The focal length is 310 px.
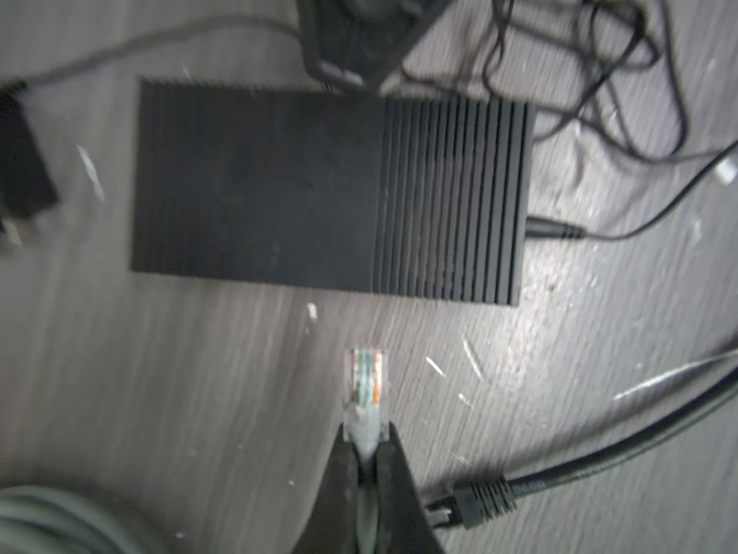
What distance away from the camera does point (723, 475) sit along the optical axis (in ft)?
0.441

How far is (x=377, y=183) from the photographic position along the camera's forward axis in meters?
0.107

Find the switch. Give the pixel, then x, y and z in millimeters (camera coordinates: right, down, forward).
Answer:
(327, 191), at (-15, -28, 108)

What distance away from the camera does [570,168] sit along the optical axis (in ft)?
0.425

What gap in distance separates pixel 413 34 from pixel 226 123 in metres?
0.080

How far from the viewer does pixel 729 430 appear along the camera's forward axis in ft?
0.437

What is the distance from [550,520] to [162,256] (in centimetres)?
18.8

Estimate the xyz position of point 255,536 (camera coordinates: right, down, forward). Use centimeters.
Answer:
(-5.2, 11.0, 14.4)

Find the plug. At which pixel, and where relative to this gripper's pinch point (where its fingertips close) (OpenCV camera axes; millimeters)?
(365, 378), offset (2, -23, -13)

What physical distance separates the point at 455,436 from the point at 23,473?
0.203 metres

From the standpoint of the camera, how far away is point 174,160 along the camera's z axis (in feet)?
0.359

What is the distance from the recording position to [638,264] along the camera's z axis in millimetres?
131

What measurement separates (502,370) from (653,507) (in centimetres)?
8.3

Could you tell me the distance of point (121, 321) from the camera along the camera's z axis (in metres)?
0.142

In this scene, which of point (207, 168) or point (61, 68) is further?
point (61, 68)

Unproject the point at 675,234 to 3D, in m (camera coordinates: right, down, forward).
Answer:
(0.127, -0.017, 0.129)

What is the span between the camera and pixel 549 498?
138 millimetres

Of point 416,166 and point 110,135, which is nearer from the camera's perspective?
point 416,166

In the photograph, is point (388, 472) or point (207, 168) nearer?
point (388, 472)
